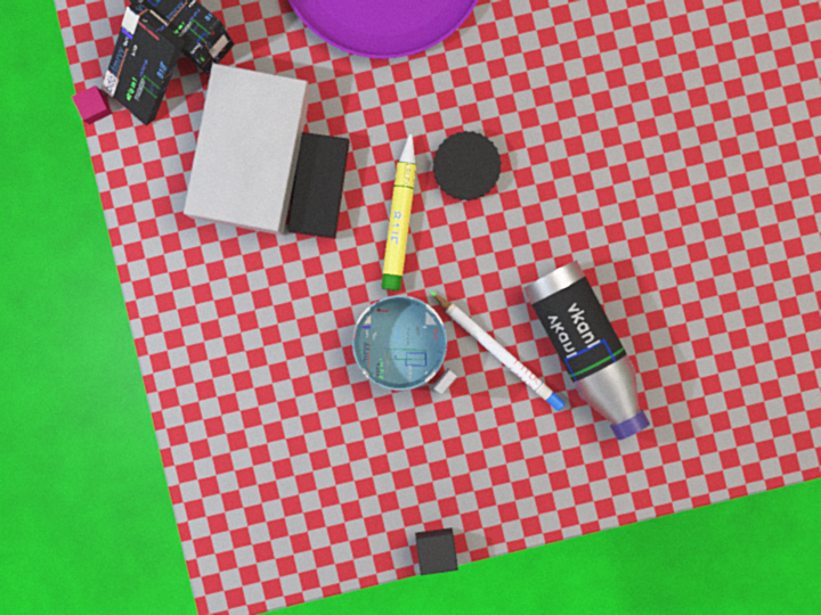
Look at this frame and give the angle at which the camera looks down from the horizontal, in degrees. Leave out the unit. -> 88
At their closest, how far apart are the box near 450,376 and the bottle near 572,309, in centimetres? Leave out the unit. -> 8.2
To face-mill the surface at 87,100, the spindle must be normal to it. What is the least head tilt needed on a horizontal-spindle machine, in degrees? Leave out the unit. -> 90
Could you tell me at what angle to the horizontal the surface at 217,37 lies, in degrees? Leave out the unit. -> 90
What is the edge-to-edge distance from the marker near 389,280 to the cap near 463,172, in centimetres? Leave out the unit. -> 1.4
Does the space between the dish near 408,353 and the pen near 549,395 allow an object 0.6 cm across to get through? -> Yes
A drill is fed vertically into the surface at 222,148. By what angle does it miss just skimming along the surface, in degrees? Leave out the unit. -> 90
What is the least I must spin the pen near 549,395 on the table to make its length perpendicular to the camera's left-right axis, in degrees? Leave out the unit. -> 49
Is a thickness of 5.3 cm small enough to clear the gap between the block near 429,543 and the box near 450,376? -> Yes
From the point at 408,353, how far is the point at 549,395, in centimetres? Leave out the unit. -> 12.2
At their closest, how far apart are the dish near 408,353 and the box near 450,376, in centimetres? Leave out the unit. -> 0.6
